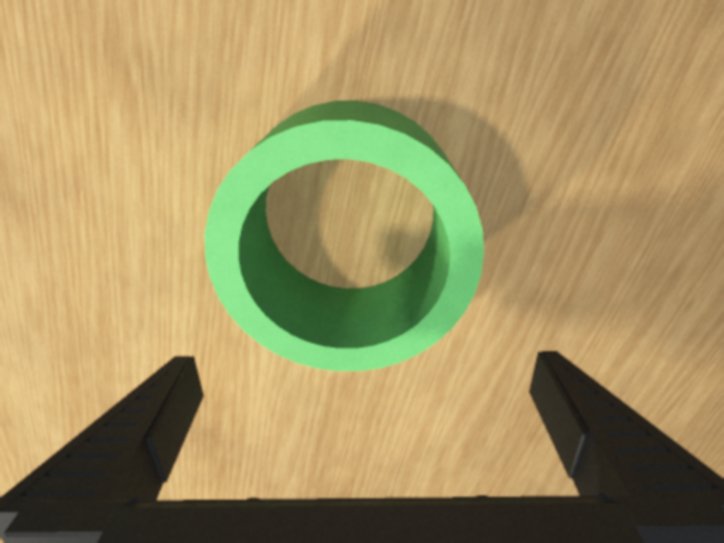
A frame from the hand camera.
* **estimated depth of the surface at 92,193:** 197 millimeters
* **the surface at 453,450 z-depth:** 272 millimeters
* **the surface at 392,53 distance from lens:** 168 millimeters
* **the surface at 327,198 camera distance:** 196 millimeters
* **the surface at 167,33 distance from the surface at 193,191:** 62 millimeters
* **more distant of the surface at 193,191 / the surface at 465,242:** The surface at 193,191
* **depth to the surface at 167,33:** 166 millimeters
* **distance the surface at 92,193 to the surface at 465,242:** 165 millimeters
